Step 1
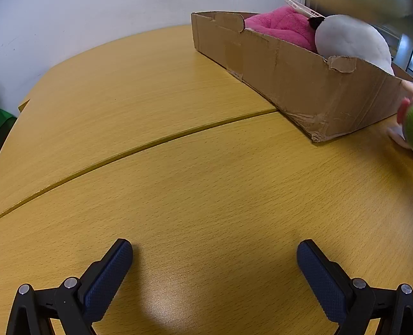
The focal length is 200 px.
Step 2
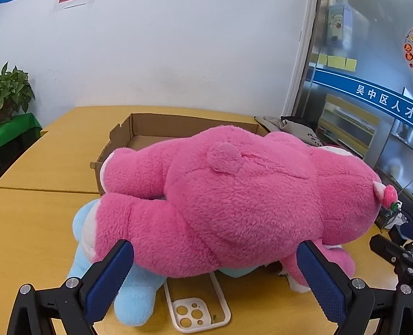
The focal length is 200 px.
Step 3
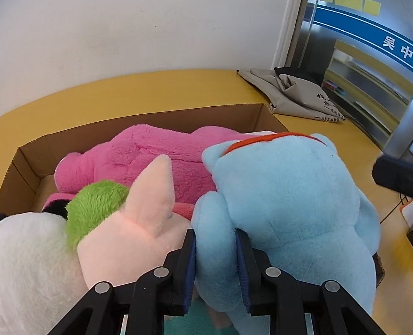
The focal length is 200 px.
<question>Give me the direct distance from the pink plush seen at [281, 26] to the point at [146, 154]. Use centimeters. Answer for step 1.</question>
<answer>33.3</answer>
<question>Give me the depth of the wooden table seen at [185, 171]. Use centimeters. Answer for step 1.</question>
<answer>15.6</answer>
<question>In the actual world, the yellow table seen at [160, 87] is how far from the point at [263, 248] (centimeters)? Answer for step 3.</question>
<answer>58.8</answer>
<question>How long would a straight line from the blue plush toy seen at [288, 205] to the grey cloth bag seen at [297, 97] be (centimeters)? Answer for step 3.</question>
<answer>55.4</answer>
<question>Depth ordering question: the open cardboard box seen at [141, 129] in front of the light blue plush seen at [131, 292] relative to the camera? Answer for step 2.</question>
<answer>no</answer>
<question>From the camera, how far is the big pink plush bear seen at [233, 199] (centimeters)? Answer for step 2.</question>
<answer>14.5</answer>
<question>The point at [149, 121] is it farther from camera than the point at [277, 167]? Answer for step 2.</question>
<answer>yes</answer>
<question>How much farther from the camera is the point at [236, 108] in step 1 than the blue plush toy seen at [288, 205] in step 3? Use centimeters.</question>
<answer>10.7</answer>
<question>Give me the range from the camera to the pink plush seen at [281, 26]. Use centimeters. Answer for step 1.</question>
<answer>27.4</answer>
